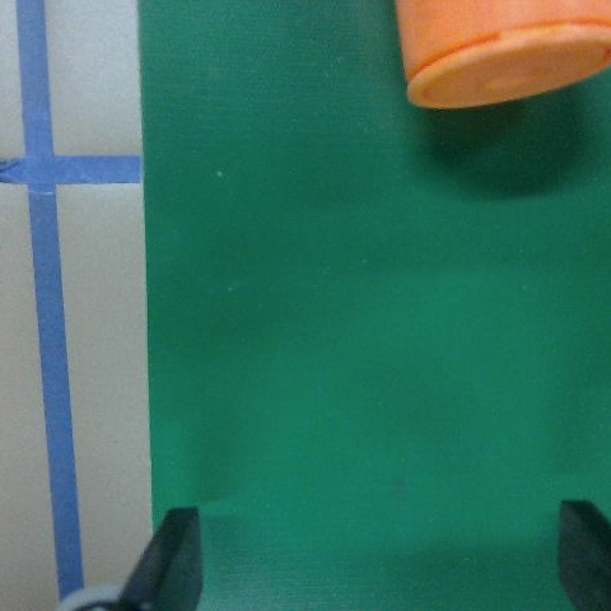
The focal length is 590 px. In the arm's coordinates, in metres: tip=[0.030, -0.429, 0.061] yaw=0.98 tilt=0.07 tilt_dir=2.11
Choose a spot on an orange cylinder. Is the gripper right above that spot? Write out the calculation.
Orange cylinder: at (472, 51)
Going straight down, the gripper lands at: (375, 518)
Offset right in the image: about 0.017 m
Offset up in the image: about 0.109 m
Image right, in the arm's axes = (cos(yaw), sin(yaw)) = (cos(0.98), sin(0.98)) = (0.557, 0.830)
Image up, in the arm's axes = (-sin(yaw), cos(yaw)) = (-0.830, 0.557)
Move = offset right * image right + offset up * image up = 0.017 * (0.557, 0.830) + 0.109 * (-0.830, 0.557) = (-0.081, 0.075) m
New position = tip + move = (0.030, -0.429) + (-0.081, 0.075) = (-0.051, -0.354) m
Distance to move = sqrt((-0.081)^2 + 0.075^2) = 0.110 m
Lined up (within 0.02 m)? 0.110 >= 0.02, so no
